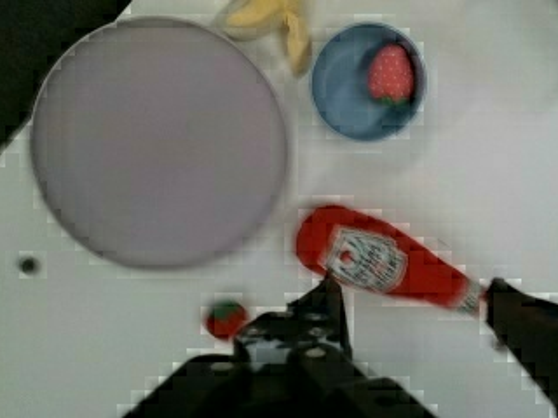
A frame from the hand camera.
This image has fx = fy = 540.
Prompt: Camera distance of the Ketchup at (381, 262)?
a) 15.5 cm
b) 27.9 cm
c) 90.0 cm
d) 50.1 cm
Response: d)

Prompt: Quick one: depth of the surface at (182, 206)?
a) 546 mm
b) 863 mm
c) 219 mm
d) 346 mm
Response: a)

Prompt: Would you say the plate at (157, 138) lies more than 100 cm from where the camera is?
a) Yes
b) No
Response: b)

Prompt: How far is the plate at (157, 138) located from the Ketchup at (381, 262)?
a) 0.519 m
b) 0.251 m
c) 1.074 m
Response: b)

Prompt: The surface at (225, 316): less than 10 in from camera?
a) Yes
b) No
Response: b)

